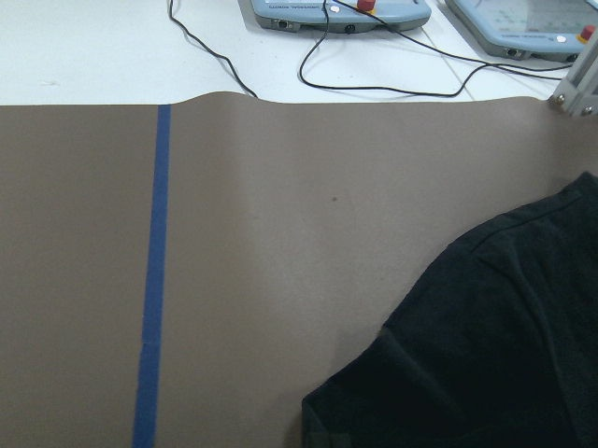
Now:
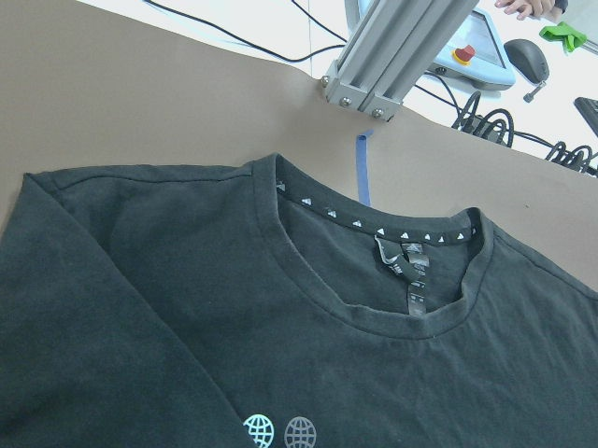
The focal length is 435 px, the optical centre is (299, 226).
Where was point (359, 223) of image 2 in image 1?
out of view
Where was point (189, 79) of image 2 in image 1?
[466, 136]
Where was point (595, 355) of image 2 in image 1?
out of view
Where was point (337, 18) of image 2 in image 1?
[461, 45]
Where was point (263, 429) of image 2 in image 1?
out of view
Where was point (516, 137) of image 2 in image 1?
out of view
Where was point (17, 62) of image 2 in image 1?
[359, 165]
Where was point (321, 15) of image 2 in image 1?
[448, 47]
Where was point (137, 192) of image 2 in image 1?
[517, 236]
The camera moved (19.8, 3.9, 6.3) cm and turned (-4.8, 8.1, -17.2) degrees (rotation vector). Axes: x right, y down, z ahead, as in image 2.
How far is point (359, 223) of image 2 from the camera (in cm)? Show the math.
Match in image 1: out of view, so can't triangulate
Estimated depth ≈ 31.7 cm
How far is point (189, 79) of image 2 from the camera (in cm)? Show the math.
Match in image 1: (466, 136)
Lens distortion: small
Corrected for the turn = (466, 136) rotated by (4.8, -8.1, 17.2) degrees = (425, 146)
Parallax in x = 425 − 189 = 236 px
Pixels from centre = 425 − 299 = 126 px
Depth = (focal length × move right − pixels from centre × move ahead) / parallax = (435 × 19.8 − 126 × 6.3) / 236 = (8613 − 793.8) / 236 = 7819.2 / 236 = 33.1 cm
